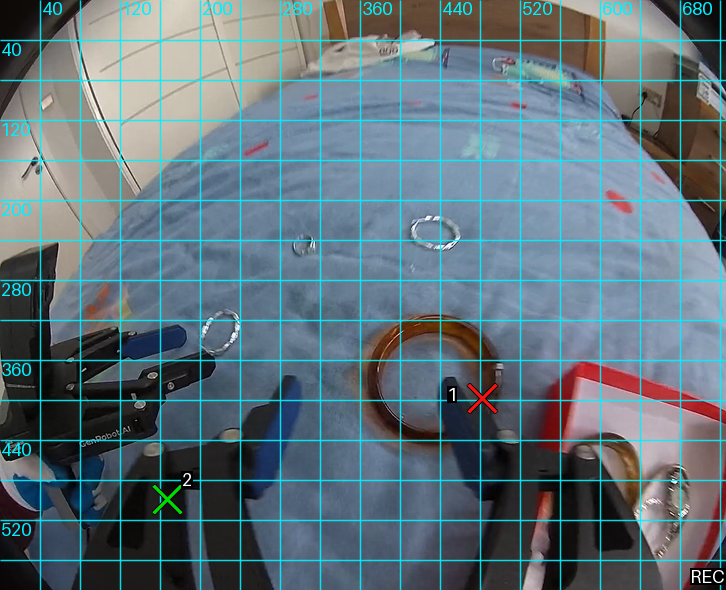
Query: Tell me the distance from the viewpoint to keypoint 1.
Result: It's roughly 5.5 in from the lens.
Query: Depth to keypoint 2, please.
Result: Roughly 1.8 in from the viewpoint.
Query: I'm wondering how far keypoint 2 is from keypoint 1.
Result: It comes to 5.9 in.
